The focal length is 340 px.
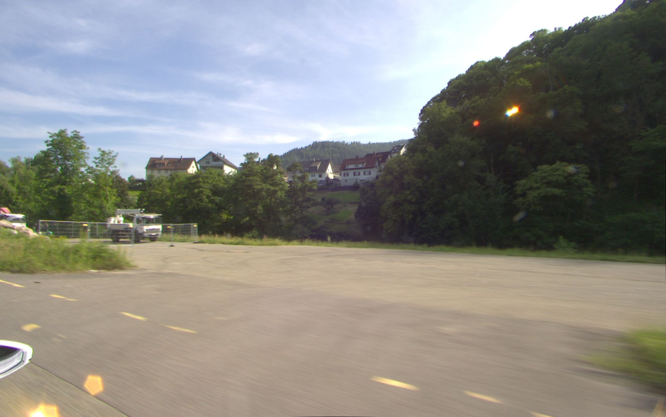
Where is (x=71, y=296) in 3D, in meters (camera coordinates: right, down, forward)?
(-5.40, 1.62, 7.02)

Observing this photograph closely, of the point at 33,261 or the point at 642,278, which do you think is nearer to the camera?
the point at 33,261

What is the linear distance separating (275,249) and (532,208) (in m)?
46.8

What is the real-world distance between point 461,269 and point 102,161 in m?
49.5

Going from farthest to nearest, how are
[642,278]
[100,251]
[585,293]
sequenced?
1. [642,278]
2. [100,251]
3. [585,293]

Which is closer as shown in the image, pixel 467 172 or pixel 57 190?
pixel 57 190

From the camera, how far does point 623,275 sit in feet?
48.4

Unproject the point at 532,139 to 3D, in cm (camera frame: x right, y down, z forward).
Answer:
(3706, -1346, 6347)

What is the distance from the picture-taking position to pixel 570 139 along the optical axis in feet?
214

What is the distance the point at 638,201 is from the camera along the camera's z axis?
183 ft

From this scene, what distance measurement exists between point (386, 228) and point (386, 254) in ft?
152

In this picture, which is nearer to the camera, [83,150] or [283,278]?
[283,278]

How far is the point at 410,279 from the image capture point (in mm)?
11767

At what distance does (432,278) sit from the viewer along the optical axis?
12.4 meters

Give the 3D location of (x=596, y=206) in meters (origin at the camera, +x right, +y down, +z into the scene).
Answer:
(45.99, -1.34, 59.66)

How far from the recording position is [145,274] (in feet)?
36.7

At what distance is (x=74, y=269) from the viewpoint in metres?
11.4

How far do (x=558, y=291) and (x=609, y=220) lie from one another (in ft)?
182

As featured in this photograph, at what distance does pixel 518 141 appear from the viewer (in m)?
69.8

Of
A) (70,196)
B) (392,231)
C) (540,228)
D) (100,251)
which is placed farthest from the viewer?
(392,231)

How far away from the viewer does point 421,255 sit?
902 inches

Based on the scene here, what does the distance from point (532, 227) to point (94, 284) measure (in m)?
63.9

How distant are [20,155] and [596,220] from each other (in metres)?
97.1
